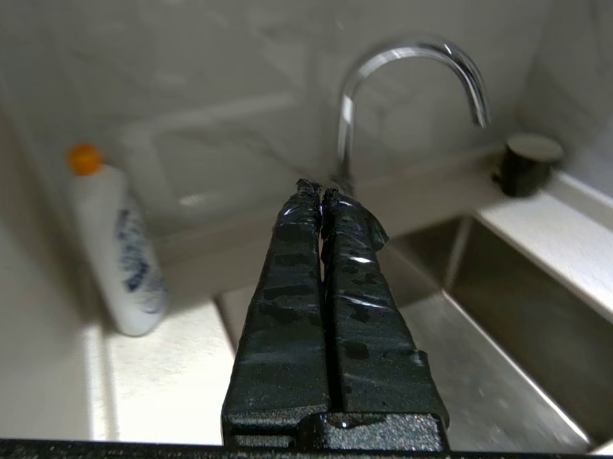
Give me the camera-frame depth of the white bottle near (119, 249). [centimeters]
approximately 49 centimeters
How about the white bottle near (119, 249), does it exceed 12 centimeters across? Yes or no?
no
